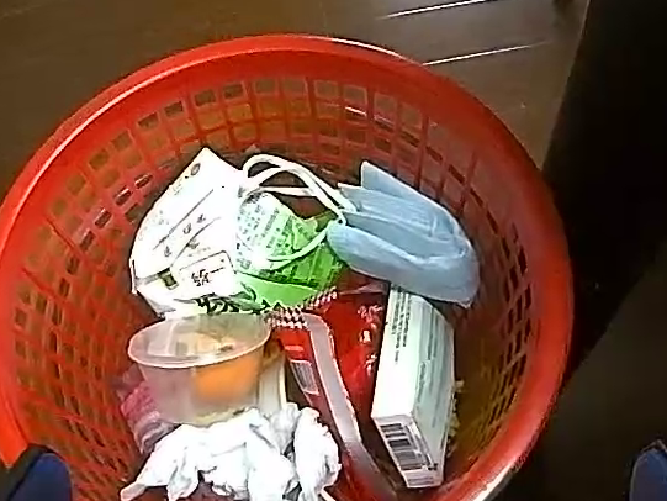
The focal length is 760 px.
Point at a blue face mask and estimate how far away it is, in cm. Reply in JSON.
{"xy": [408, 227], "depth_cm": 29.9}
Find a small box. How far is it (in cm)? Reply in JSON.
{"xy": [414, 375], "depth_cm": 27.4}
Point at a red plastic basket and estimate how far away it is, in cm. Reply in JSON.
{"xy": [57, 258], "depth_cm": 28.2}
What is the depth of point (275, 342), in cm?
29.4
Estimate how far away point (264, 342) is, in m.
0.287
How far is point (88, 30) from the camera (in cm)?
108.4
